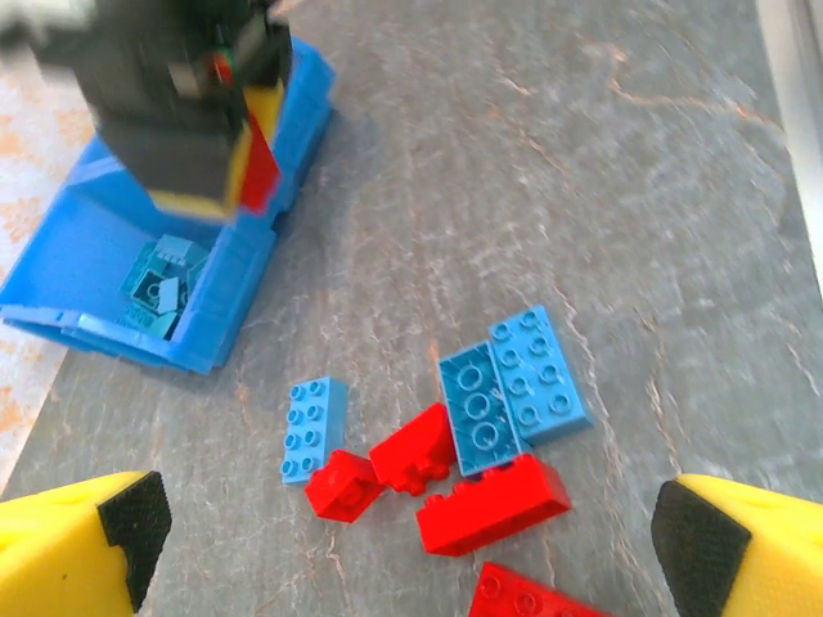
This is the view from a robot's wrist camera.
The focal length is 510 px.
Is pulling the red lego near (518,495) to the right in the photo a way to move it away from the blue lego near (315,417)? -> yes
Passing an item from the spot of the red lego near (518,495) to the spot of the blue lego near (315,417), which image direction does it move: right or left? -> left
